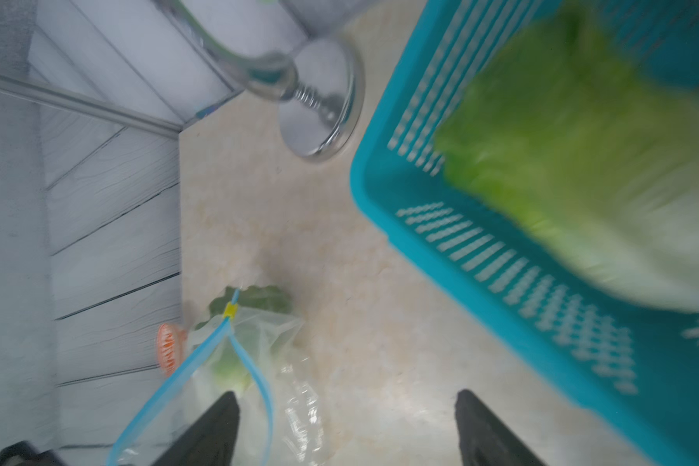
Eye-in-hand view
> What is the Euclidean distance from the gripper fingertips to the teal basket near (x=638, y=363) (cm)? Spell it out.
eighteen centimetres
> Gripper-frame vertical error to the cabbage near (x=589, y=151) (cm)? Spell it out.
up seven centimetres
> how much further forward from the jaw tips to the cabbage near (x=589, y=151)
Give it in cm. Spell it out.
seven centimetres
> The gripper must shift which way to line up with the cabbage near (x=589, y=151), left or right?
right
